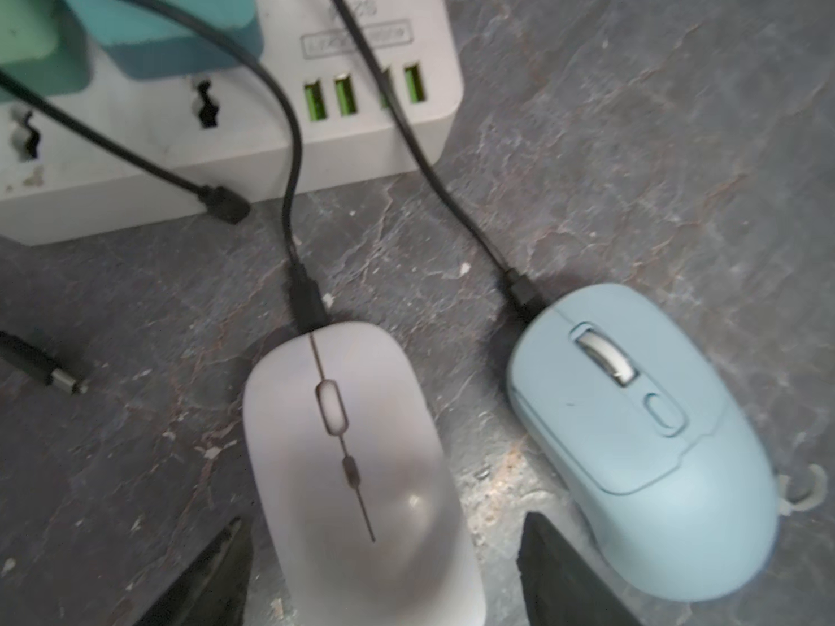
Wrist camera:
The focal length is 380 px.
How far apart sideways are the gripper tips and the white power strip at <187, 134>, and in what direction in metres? left by 0.056 meters
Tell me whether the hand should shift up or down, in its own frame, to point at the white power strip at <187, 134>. up
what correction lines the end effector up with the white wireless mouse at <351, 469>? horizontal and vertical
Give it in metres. left by 0.009 meters, then up by 0.003 meters
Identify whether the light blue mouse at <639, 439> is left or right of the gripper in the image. right
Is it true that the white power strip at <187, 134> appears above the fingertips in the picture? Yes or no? yes
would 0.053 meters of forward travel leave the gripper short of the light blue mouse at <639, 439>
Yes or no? no
